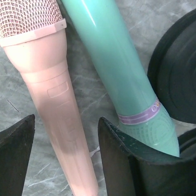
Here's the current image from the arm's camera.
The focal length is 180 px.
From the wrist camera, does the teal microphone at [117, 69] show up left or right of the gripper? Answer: right
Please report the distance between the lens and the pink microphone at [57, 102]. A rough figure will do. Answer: 13 centimeters
